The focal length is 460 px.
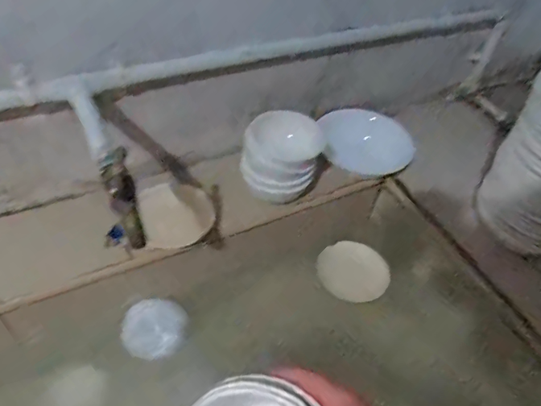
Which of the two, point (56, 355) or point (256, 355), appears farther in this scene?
point (256, 355)

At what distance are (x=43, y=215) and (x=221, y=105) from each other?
296 millimetres

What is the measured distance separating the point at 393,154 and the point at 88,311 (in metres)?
0.53

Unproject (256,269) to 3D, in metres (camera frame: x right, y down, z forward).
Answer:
(-0.020, 0.096, 0.671)

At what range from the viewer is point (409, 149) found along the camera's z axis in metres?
0.77

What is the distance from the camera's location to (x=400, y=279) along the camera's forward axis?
70.2 cm

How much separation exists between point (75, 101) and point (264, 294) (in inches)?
14.21

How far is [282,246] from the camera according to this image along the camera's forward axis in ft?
2.25

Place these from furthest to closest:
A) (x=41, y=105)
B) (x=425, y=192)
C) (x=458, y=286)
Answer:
(x=425, y=192) > (x=458, y=286) > (x=41, y=105)

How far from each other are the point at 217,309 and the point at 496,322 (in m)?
0.39

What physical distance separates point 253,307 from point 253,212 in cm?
14.4

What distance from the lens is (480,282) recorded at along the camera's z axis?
2.119 feet

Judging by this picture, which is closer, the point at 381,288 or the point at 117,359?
the point at 117,359

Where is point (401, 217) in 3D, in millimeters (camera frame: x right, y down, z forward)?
(202, 22, 714)

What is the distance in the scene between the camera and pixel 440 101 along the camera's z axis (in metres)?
0.94

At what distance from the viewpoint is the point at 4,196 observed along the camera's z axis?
2.051ft

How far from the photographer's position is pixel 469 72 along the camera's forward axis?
880 millimetres

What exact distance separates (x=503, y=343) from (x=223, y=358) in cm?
38.8

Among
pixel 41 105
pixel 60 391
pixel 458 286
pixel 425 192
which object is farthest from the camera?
pixel 425 192

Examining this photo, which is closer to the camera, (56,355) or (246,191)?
(56,355)

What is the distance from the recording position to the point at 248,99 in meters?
0.72

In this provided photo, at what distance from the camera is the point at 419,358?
26.14 inches

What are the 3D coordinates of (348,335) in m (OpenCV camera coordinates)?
(0.115, 0.193, 0.676)
